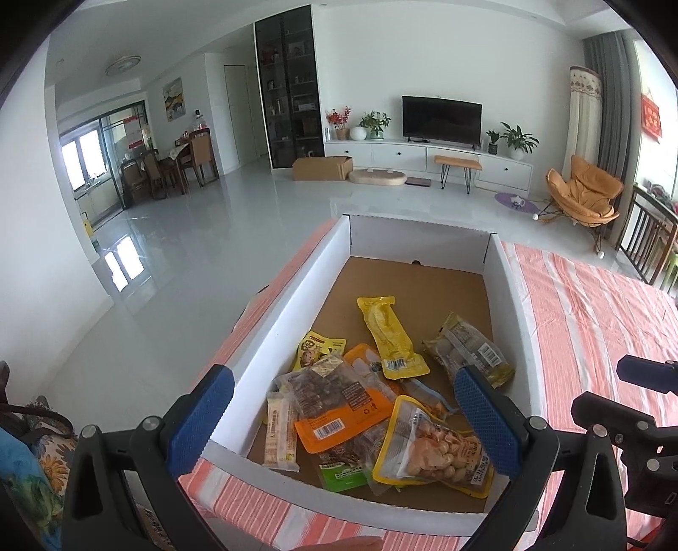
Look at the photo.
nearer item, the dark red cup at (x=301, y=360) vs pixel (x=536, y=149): not in this picture
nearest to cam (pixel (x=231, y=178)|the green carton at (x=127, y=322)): no green carton in this image
